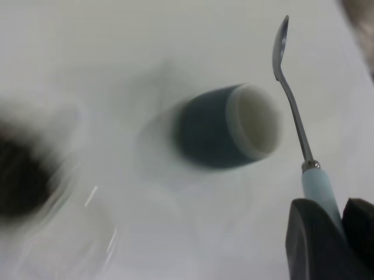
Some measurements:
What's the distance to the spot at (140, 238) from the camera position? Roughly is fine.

Around 360 millimetres.

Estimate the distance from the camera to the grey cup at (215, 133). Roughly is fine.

The grey cup at (215, 133) sits about 359 millimetres away.

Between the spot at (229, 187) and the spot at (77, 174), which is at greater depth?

I think the spot at (229, 187).

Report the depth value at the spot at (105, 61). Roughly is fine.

Its depth is about 374 millimetres.

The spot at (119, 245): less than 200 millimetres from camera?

No.

